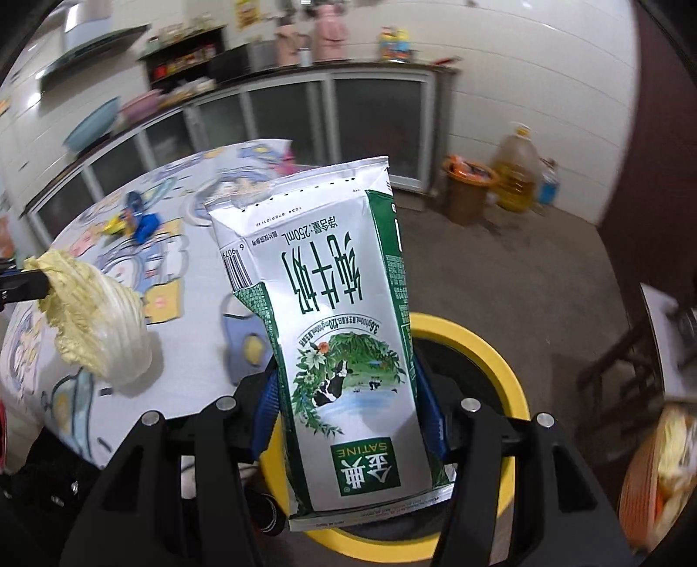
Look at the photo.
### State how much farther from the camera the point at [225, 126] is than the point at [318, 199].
135.1 cm

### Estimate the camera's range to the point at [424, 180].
116.4 cm

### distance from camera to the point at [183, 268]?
31.9 cm

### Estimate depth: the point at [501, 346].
77.3 cm

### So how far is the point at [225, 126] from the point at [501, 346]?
197.6 cm

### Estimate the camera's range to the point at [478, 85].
108.7 cm

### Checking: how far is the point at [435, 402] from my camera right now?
7.7 cm

